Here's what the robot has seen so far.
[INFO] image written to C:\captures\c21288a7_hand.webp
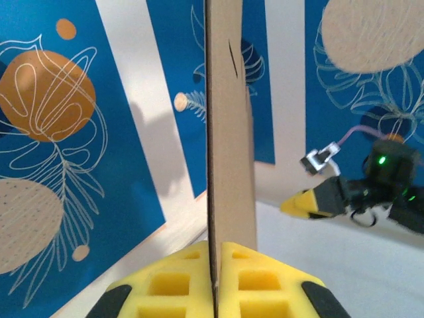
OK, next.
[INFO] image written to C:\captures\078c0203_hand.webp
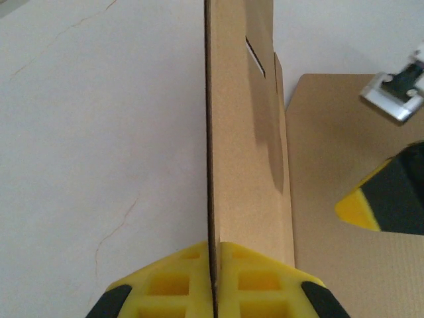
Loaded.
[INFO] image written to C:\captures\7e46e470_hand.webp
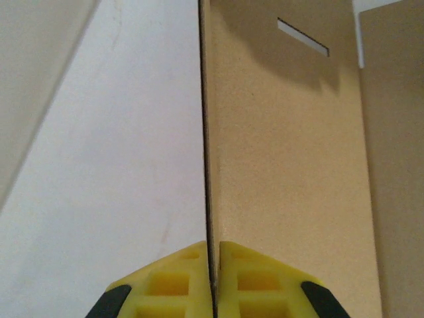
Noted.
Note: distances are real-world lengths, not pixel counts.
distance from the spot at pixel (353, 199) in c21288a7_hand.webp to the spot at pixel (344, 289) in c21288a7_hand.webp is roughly 30.6 centimetres
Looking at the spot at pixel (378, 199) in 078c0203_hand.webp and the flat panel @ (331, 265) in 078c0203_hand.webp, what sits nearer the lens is the spot at pixel (378, 199) in 078c0203_hand.webp.
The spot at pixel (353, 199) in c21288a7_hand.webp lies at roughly 44.7 centimetres from the camera.
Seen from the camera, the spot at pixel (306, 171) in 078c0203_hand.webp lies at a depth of 29.9 centimetres.
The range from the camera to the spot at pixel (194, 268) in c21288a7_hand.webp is 7.2 centimetres.
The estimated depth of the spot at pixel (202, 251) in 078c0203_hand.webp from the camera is 8.4 centimetres.
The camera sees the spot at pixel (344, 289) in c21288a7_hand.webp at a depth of 61.7 centimetres.
